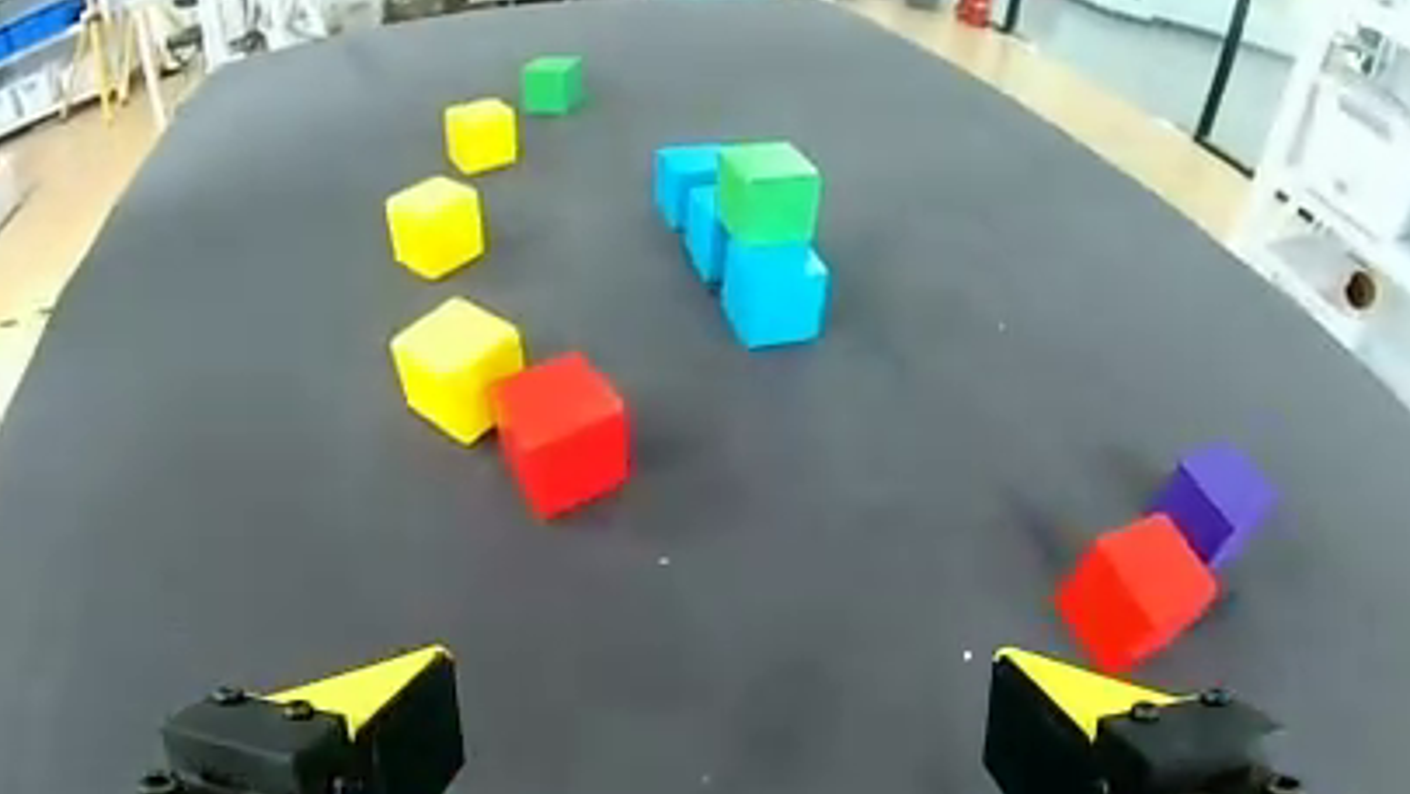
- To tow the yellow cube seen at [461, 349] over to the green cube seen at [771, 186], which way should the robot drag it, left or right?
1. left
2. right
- 2
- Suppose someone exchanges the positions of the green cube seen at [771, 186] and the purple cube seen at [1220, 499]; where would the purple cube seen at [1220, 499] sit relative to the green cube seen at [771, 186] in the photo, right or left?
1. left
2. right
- 1
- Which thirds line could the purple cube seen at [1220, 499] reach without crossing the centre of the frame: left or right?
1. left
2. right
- 2
